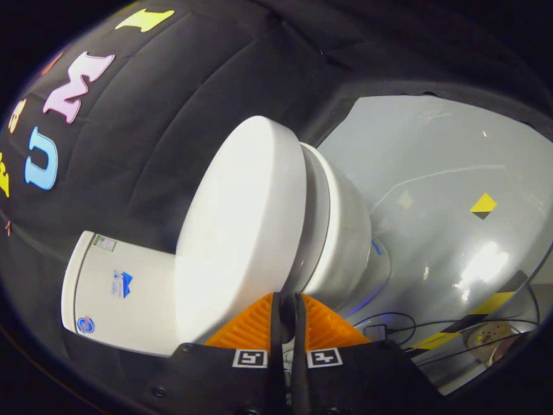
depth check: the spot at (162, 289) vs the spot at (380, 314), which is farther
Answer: spot at (162, 289)
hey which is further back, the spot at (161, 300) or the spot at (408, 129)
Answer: spot at (408, 129)
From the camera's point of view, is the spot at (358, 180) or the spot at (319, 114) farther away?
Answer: spot at (319, 114)
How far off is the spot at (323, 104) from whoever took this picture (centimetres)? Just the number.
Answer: 80.4
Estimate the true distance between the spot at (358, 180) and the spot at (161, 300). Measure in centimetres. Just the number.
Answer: 61.9
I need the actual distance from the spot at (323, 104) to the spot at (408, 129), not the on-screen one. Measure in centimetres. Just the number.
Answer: 47.5
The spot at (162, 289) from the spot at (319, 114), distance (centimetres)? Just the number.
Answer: 94.9
